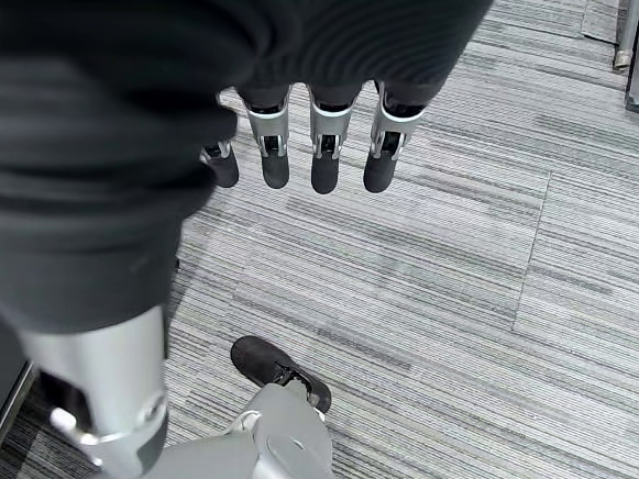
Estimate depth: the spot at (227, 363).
The camera depth at the spot at (227, 363) is 558 mm.
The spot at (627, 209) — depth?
From where the picture was taken, the spot at (627, 209) is about 630 mm away.
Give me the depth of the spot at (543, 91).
Along the camera's viewing axis, the spot at (543, 91) is 720 mm out.
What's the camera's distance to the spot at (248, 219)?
The camera is separated from the spot at (248, 219) by 649 mm.
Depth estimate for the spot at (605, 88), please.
The spot at (605, 88) sits 716 mm from the camera.
